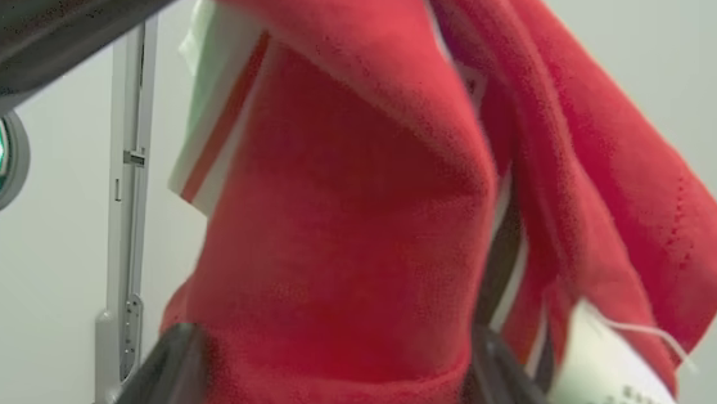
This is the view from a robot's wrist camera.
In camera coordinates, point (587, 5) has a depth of 78.7 cm.
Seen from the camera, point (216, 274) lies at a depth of 11.2 cm.
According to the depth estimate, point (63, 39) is 11.2 cm from the camera.
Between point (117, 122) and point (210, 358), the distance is 93.8 cm.
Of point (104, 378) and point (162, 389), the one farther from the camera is point (104, 378).
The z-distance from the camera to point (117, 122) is 96.6 cm.
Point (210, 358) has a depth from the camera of 10.7 cm.
